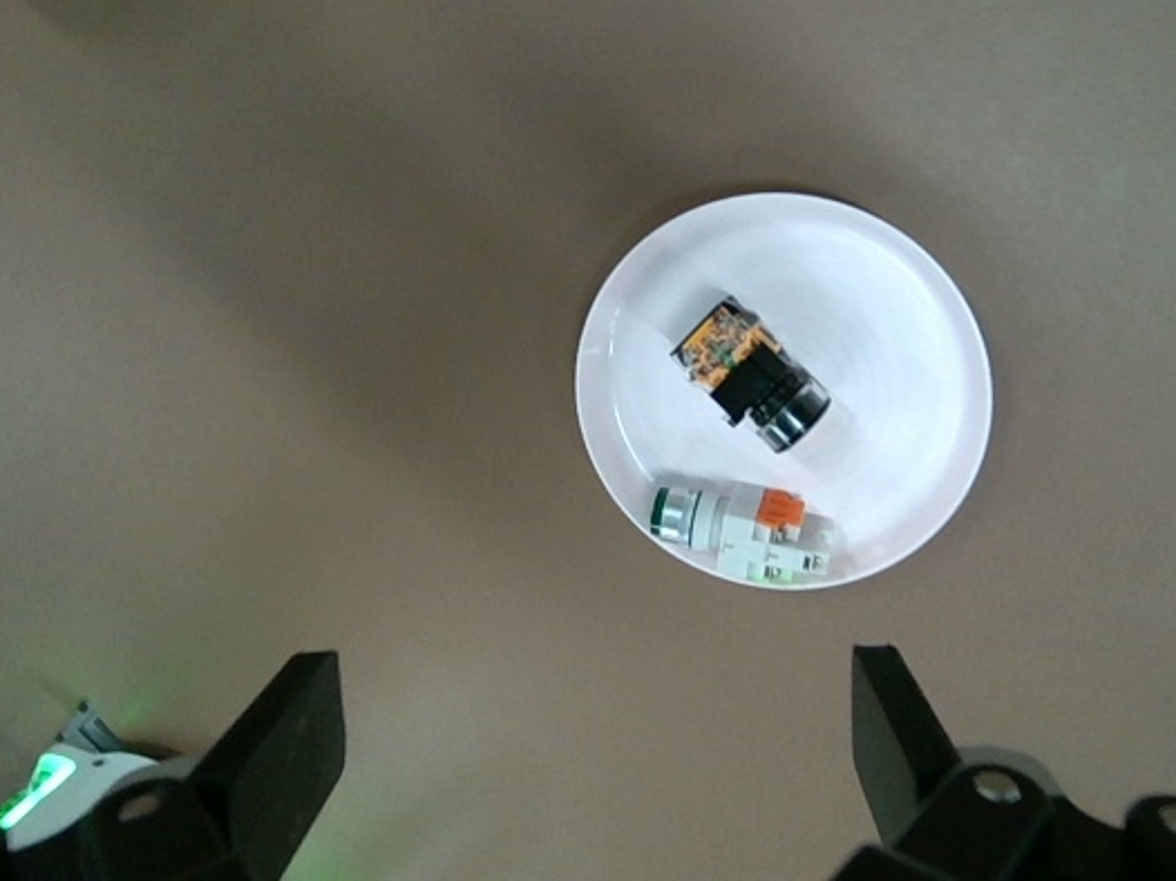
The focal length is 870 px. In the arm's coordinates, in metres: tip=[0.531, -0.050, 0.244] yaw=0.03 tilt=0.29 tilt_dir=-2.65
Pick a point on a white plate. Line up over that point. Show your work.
White plate: at (850, 294)
Going straight down, the gripper lands at: (756, 364)
Gap right in the image ≈ 0.039 m
Gap up in the image ≈ 0.029 m
Image right, in the arm's axes = (cos(yaw), sin(yaw)) = (cos(0.03), sin(0.03)) = (1.000, 0.030)
Image up, in the arm's axes = (-sin(yaw), cos(yaw)) = (-0.030, 1.000)
Move = gap right · image right + gap up · image up = 0.039 · (1.000, 0.030) + 0.029 · (-0.030, 1.000) = (0.038, 0.030) m
Target = tip + move = (0.531, -0.050) + (0.038, 0.030) = (0.569, -0.020) m
Length of the move = √(0.038² + 0.030²) = 0.048 m
Lined up before moving (within 0.02 m)? 0.048 ≥ 0.02, so no
